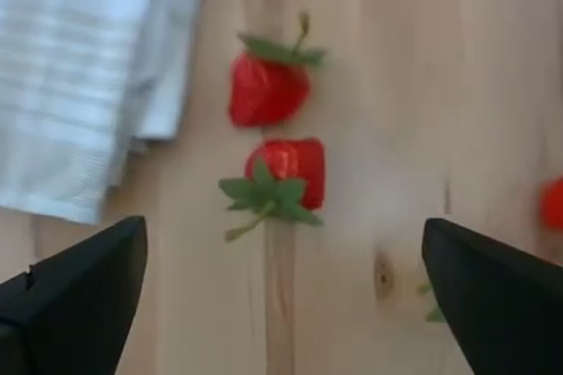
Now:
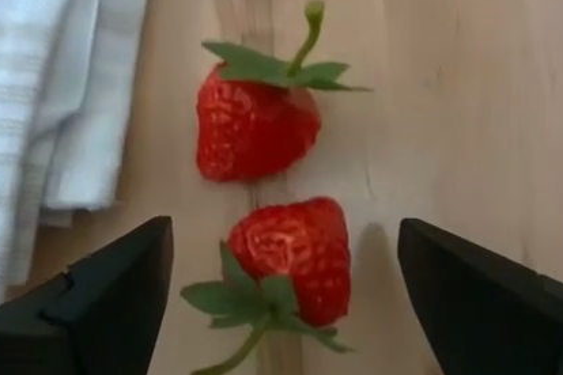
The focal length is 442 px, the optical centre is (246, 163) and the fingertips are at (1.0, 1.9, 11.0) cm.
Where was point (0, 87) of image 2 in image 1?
[108, 61]
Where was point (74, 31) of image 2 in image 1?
[153, 26]
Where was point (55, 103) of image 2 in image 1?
[141, 71]
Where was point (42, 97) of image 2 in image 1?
[134, 67]
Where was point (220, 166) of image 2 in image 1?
[245, 116]
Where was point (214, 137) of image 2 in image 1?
[240, 97]
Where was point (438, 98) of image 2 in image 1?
[394, 75]
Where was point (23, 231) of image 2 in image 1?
[120, 150]
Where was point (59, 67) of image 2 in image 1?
[144, 48]
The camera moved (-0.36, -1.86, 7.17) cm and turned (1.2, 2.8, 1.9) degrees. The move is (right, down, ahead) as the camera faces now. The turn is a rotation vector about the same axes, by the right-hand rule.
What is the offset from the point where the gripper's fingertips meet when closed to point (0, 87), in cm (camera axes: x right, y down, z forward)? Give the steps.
Same point in image 1: (108, 61)
Lens distortion: small
Corrected for the turn = (108, 61) rotated by (-1.2, -2.8, -1.9) degrees = (81, 74)
Disparity in x = 81 - 0 = 81 px
Pixels from centre = 81 - 246 = -165 px
Depth = (focal length · move right - pixels from centre · move ahead) / disparity = (442 · (-0.36) - (-165) · 7.17) / 81 = (-159.12 - (-1183.05)) / 81 = 1023.93 / 81 = 12.6 cm
Right of the camera = (x - centre x) · depth / focal length = (0 - 246) · 12.6 / 442 = -7.0 cm
Down from the camera = (y - centre y) · depth / focal length = (87 - 163) · 12.6 / 442 = -2.2 cm
Offset = (right, down, depth) - fingertips = (-7.0, -2.2, 12.6) - (1.0, 1.9, 11.0) = (-8.0, -4.1, 1.6) cm
Would closing now pinch that exact spot? no
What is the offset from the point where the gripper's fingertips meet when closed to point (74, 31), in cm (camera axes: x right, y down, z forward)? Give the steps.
Same point in image 1: (153, 26)
Lens distortion: small
Corrected for the turn = (153, 26) rotated by (-1.2, -2.8, -1.9) degrees = (126, 38)
Disparity in x = 126 - 74 = 52 px
Pixels from centre = 126 - 246 = -120 px
Depth = (focal length · move right - pixels from centre · move ahead) / disparity = (442 · (-0.36) - (-120) · 7.17) / 52 = (-159.12 - (-860.4)) / 52 = 701.28 / 52 = 13.5 cm
Right of the camera = (x - centre x) · depth / focal length = (74 - 246) · 13.5 / 442 = -5.3 cm
Down from the camera = (y - centre y) · depth / focal length = (31 - 163) · 13.5 / 442 = -4.0 cm
Offset = (right, down, depth) - fingertips = (-5.3, -4.0, 13.5) - (1.0, 1.9, 11.0) = (-6.3, -5.9, 2.5) cm
Would closing now pinch that exact spot? no
